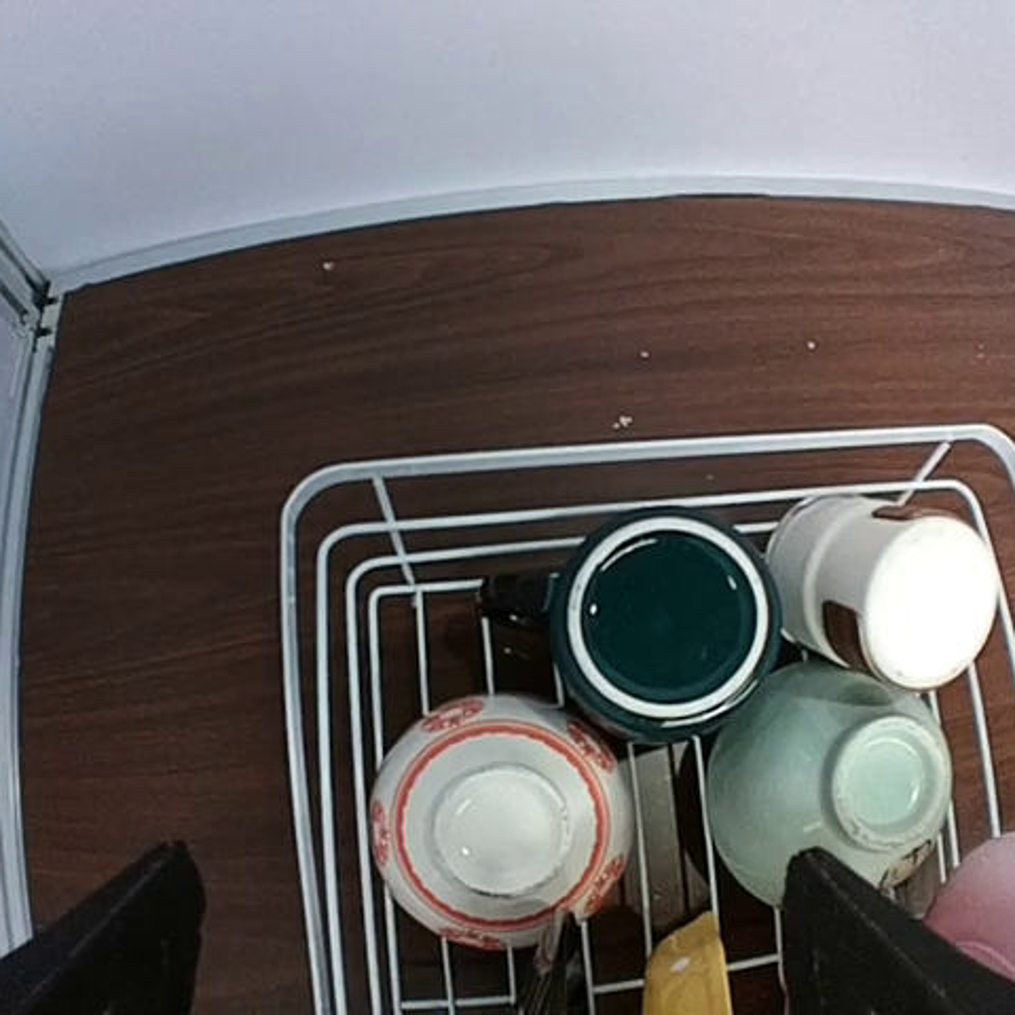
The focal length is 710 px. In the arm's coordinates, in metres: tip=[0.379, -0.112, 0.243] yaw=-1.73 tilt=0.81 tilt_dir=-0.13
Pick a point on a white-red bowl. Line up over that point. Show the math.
White-red bowl: pixel (500, 798)
Going straight down, the gripper lands at: (502, 843)
Offset right in the picture ≈ -0.002 m
Offset up in the picture ≈ 0.016 m
Picture right, in the arm's axes = (cos(yaw), sin(yaw)) = (cos(-1.73), sin(-1.73)) = (-0.159, -0.987)
Picture up, in the arm's axes = (-sin(yaw), cos(yaw)) = (0.987, -0.159)
Move = offset right * picture right + offset up * picture up = -0.002 * (-0.159, -0.987) + 0.016 * (0.987, -0.159) = (0.016, -0.001) m
New position = tip + move = (0.379, -0.112) + (0.016, -0.001) = (0.395, -0.113) m
Length of the move = sqrt(0.016^2 + (-0.001)^2) = 0.016 m
Lined up before the move (within 0.02 m)? 0.016 < 0.02, so yes
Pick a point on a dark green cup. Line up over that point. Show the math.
Dark green cup: pixel (660, 614)
Going straight down, the gripper lands at: (502, 843)
Offset right in the picture ≈ 0.054 m
Offset up in the picture ≈ 0.076 m
Picture right, in the arm's axes = (cos(yaw), sin(yaw)) = (cos(-1.73), sin(-1.73)) = (-0.159, -0.987)
Picture up, in the arm's axes = (-sin(yaw), cos(yaw)) = (0.987, -0.159)
Move = offset right * picture right + offset up * picture up = 0.054 * (-0.159, -0.987) + 0.076 * (0.987, -0.159) = (0.066, -0.065) m
New position = tip + move = (0.379, -0.112) + (0.066, -0.065) = (0.445, -0.177) m
Length of the move = sqrt(0.066^2 + (-0.065)^2) = 0.093 m
Lined up before the move (within 0.02 m)? 0.093 >= 0.02, so no
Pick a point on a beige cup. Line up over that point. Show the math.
Beige cup: pixel (891, 586)
Going straight down, the gripper lands at: (502, 843)
Offset right in the picture ≈ 0.137 m
Offset up in the picture ≈ 0.080 m
Picture right, in the arm's axes = (cos(yaw), sin(yaw)) = (cos(-1.73), sin(-1.73)) = (-0.159, -0.987)
Picture up, in the arm's axes = (-sin(yaw), cos(yaw)) = (0.987, -0.159)
Move = offset right * picture right + offset up * picture up = 0.137 * (-0.159, -0.987) + 0.080 * (0.987, -0.159) = (0.057, -0.148) m
New position = tip + move = (0.379, -0.112) + (0.057, -0.148) = (0.436, -0.260) m
Length of the move = sqrt(0.057^2 + (-0.148)^2) = 0.159 m
Lined up before the move (within 0.02 m)? 0.159 >= 0.02, so no
